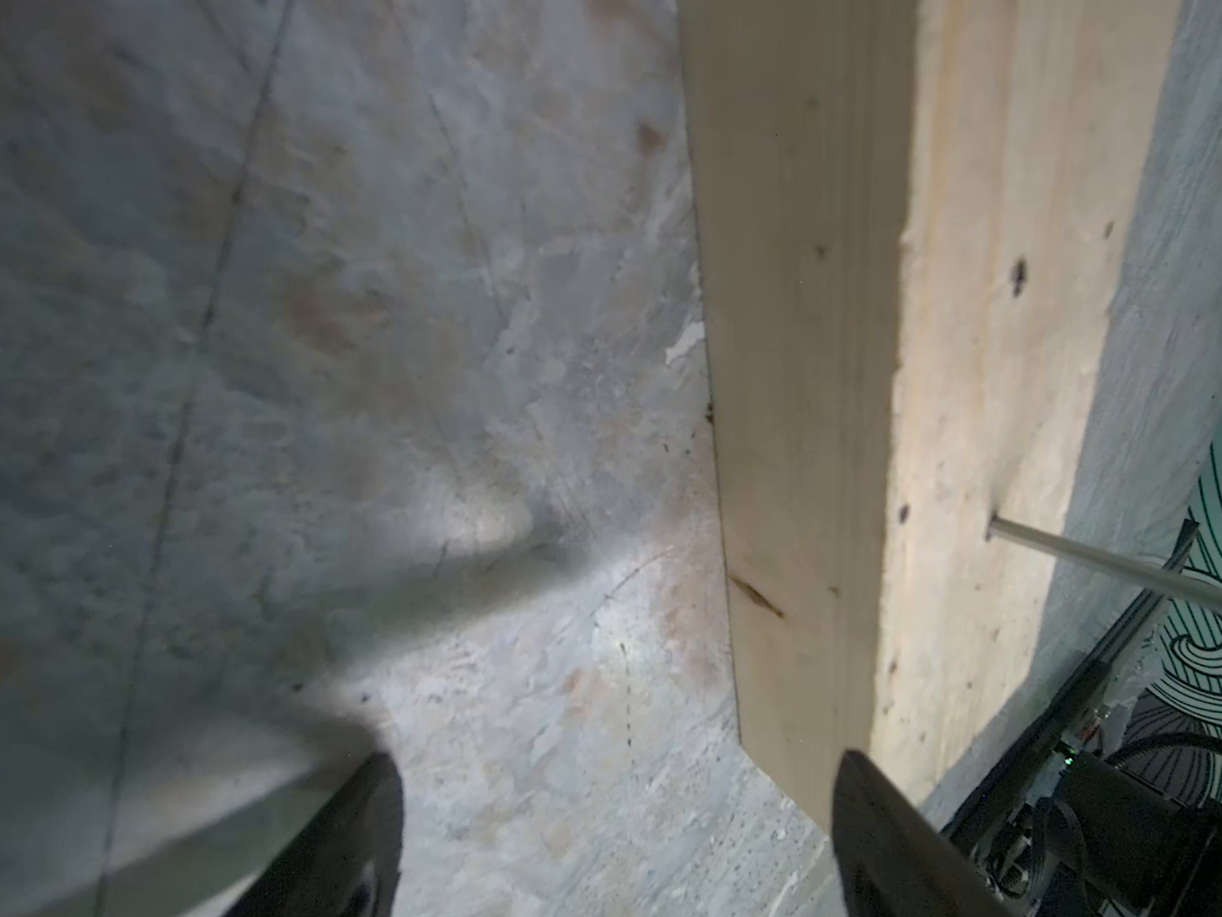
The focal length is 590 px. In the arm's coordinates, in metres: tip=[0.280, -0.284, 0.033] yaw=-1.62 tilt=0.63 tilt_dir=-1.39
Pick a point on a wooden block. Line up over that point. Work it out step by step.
Wooden block: at (925, 61)
Going straight down, the gripper lands at: (544, 687)
Error right in the picture ≈ 0.029 m
Error up in the picture ≈ 0.095 m
Picture right, in the arm's axes = (cos(yaw), sin(yaw)) = (cos(-1.62), sin(-1.62)) = (-0.049, -0.999)
Picture up, in the arm's axes = (-sin(yaw), cos(yaw)) = (0.999, -0.049)
Move = error right * picture right + error up * picture up = 0.029 * (-0.049, -0.999) + 0.095 * (0.999, -0.049) = (0.093, -0.034) m
Goal = tip + move = (0.280, -0.284) + (0.093, -0.034) = (0.373, -0.318) m
Distance to move = sqrt(0.093^2 + (-0.034)^2) = 0.099 m
Already lined up (within 0.02 m)? 0.099 >= 0.02, so no
